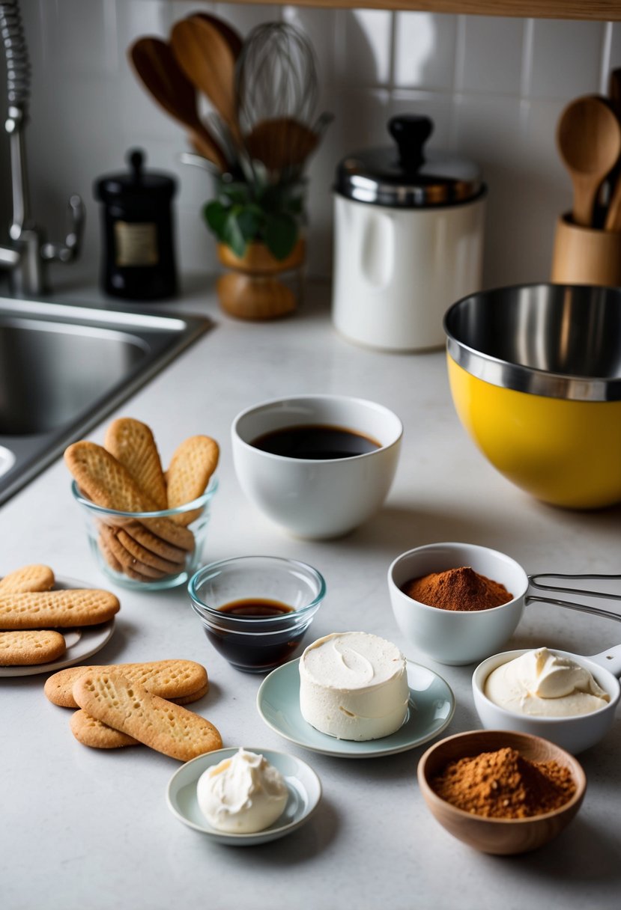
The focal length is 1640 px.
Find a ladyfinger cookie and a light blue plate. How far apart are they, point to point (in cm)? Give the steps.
Ladyfinger cookie: pixel (135, 673), depth ≈ 107.3 cm
Light blue plate: pixel (408, 736), depth ≈ 103.0 cm
Gap in the image plane ≈ 17.9 cm
Depth gap = 107.3 − 103.0 = 4.3 cm
Distance = √(gap in the image plane² + depth gap²) = √(17.9² + 4.3²) = 18.4 cm
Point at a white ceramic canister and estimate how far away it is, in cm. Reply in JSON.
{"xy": [405, 240], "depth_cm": 157.1}
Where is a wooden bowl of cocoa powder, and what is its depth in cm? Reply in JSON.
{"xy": [501, 788], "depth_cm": 94.5}
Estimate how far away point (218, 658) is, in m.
1.124
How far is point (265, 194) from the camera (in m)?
1.656
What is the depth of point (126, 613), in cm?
117.1
